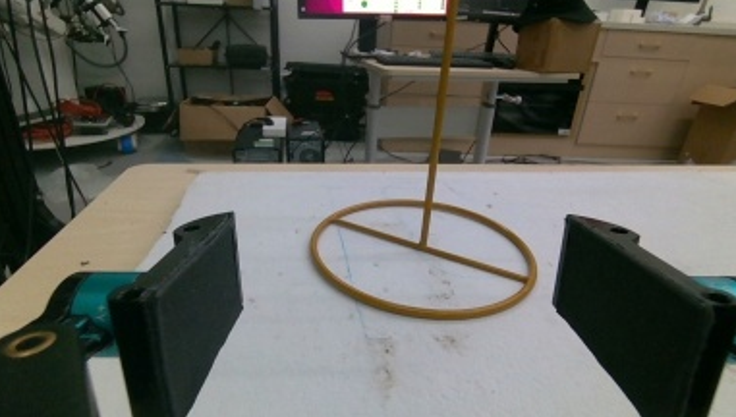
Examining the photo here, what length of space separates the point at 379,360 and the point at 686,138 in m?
3.524

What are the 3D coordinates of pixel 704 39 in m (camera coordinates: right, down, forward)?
(2.094, -1.053, 2.675)

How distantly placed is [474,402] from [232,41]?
3.368 meters

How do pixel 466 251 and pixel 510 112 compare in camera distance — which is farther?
pixel 510 112

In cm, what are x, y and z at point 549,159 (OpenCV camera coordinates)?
(124.6, -33.7, 291.3)

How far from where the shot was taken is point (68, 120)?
236.0 centimetres

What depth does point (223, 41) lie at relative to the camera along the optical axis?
3.096 meters

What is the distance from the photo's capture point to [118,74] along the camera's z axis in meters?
2.939

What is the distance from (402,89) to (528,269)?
246.8 centimetres

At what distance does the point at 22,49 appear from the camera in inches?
87.73

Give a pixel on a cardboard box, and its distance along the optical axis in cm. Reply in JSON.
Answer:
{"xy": [557, 43], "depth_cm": 154.1}

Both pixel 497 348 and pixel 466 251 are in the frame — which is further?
pixel 466 251

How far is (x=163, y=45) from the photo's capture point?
108.11 inches

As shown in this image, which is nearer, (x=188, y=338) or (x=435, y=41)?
(x=188, y=338)

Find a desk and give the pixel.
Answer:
(451, 78)

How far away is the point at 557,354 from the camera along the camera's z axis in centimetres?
21.8

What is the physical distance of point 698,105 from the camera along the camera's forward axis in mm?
2808

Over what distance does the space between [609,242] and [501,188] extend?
0.365 metres

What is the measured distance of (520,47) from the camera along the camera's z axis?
164.5 cm
